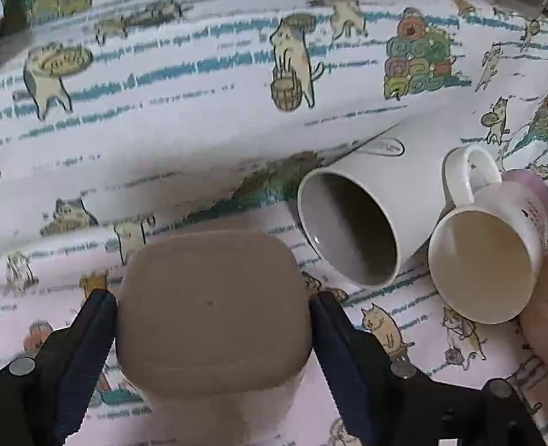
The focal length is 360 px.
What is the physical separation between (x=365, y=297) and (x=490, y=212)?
96mm

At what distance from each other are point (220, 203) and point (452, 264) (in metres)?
0.174

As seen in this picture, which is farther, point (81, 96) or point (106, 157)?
point (106, 157)

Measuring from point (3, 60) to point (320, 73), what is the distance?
0.181 meters

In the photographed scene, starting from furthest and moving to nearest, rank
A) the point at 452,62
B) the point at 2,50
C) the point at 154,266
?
the point at 452,62 → the point at 2,50 → the point at 154,266

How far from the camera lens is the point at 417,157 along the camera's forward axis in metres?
0.209

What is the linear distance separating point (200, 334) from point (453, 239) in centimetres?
18.3

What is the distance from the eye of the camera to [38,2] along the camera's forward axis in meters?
0.180

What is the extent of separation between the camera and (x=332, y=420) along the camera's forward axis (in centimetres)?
18.4

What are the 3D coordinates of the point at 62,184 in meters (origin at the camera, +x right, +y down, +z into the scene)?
(-0.118, -0.021, 0.178)

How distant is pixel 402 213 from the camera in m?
0.188

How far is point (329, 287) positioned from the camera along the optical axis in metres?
0.235

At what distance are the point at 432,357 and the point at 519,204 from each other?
0.107m

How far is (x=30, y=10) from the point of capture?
0.179m

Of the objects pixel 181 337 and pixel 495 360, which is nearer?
pixel 181 337

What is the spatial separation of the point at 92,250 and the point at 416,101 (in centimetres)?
26.4

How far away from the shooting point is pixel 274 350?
9.8 centimetres

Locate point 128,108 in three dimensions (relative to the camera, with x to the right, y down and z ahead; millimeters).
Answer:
(-74, -59, 168)

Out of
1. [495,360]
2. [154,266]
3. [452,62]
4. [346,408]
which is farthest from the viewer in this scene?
[452,62]

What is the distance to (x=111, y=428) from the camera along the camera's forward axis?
0.171m

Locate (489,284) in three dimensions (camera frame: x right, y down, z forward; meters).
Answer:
(0.140, 0.040, 0.201)

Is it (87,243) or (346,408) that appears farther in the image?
(87,243)

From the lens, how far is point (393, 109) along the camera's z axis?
0.234m
